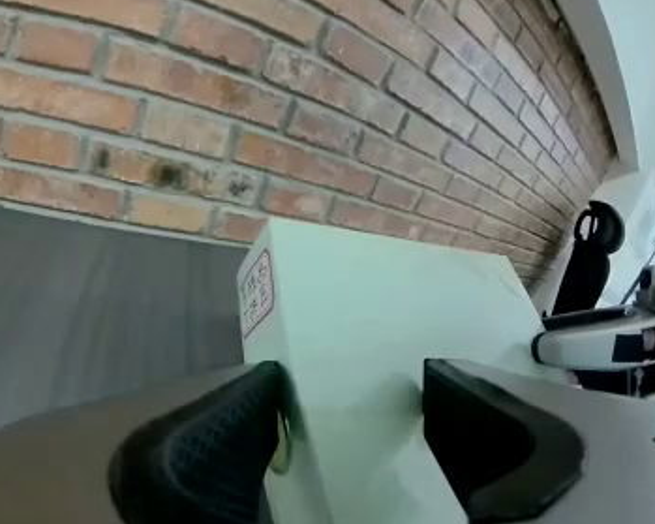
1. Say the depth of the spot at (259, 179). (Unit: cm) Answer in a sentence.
Relative to the camera, the spot at (259, 179) sits at a depth of 39.1 cm.
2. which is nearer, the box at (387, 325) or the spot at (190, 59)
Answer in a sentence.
In the comparison between the box at (387, 325) and the spot at (190, 59), the closer to the camera is the box at (387, 325).
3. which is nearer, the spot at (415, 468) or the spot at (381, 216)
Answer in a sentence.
In the depth comparison of the spot at (415, 468) and the spot at (381, 216), the closer one is the spot at (415, 468).
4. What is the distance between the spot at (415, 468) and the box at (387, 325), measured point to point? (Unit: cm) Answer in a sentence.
The spot at (415, 468) and the box at (387, 325) are 5.8 cm apart.
